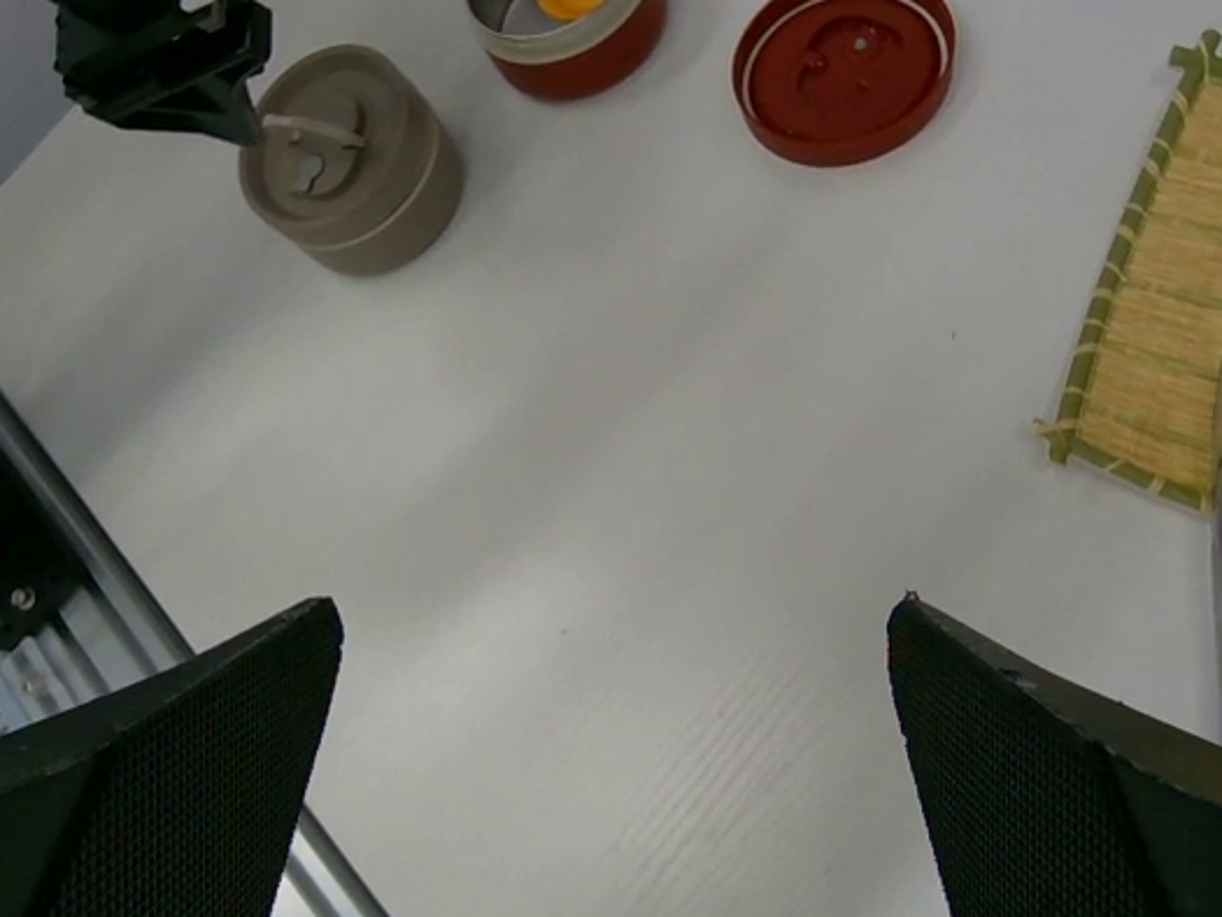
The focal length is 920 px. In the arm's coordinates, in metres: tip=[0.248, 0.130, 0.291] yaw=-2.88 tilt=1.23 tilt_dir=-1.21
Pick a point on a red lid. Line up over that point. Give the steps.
Red lid: at (846, 57)
Spot straight below the gripper: (792, 739)
Offset right in the picture ≈ 0.053 m
Offset up in the picture ≈ 0.358 m
Picture right, in the arm's axes = (cos(yaw), sin(yaw)) = (cos(-2.88), sin(-2.88)) = (-0.966, -0.259)
Picture up, in the arm's axes = (-sin(yaw), cos(yaw)) = (0.259, -0.966)
Move = offset right · picture right + offset up · picture up = 0.053 · (-0.966, -0.259) + 0.358 · (0.259, -0.966) = (0.042, -0.360) m
Target = tip + move = (0.248, 0.130) + (0.042, -0.360) = (0.290, -0.230) m
Distance to move = √(0.042² + (-0.360)²) = 0.362 m
Lined up before moving (within 0.02 m)? 0.362 ≥ 0.02, so no
